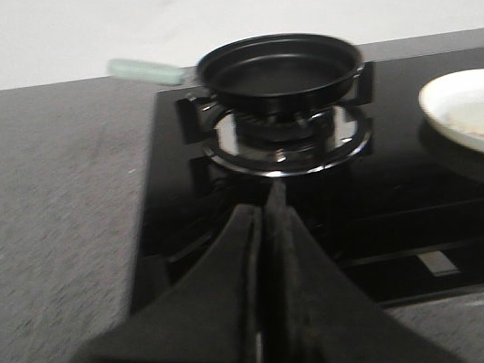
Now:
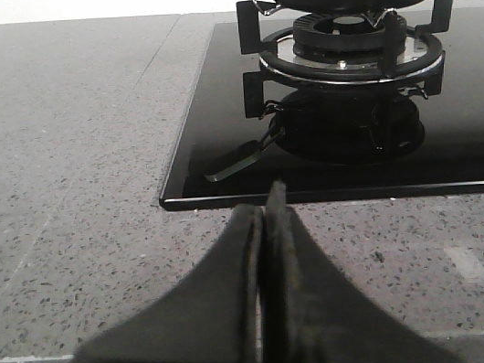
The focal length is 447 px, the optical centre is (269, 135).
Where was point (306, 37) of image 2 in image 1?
[245, 128]
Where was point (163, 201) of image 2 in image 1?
hidden
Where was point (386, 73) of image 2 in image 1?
[320, 162]
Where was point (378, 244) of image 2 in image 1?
out of view
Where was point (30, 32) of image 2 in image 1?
out of view
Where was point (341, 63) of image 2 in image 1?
[279, 152]
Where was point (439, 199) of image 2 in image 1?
hidden
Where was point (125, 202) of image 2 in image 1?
hidden
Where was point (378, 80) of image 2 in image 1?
[314, 169]
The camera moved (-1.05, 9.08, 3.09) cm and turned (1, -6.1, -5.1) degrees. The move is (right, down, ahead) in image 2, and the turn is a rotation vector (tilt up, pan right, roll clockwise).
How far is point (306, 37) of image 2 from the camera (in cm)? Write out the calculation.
Same point in image 1: (245, 128)
Lens distortion: small
With the camera's turn undone = (245, 128) rotated by (-1, 6.1, 5.1) degrees = (293, 136)
Disparity in y = 136 - 37 = 99 px
Pixels from centre = 136 - 135 = 1 px
Depth = (focal length * move down - pixels from centre * move ahead) / disparity = (447 * 9.08 - 1 * 3.09) / 99 = (4058.76 - 3.09) / 99 = 4055.67 / 99 = 41.0 cm
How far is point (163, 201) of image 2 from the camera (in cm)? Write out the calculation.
Same point in image 1: hidden, so can't triangulate
Depth ≈ 24.9 cm
